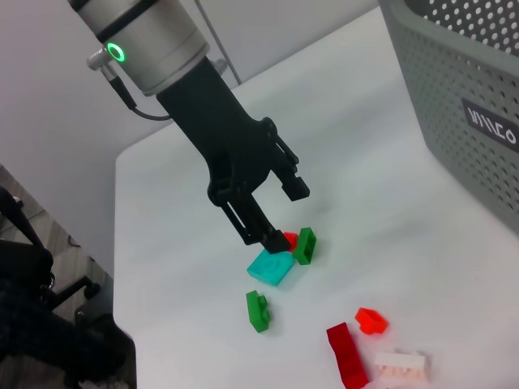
Input: From this vantage point, how far off is the small green block @ (306, 239)?
Output: around 423 mm
Input: check: width of the separate tiny red block @ (371, 322) < 10 mm?
Output: no
Input: Next: the grey-green storage bin @ (456, 46) or the teal block @ (269, 267), which is closer to the camera?
Output: the grey-green storage bin
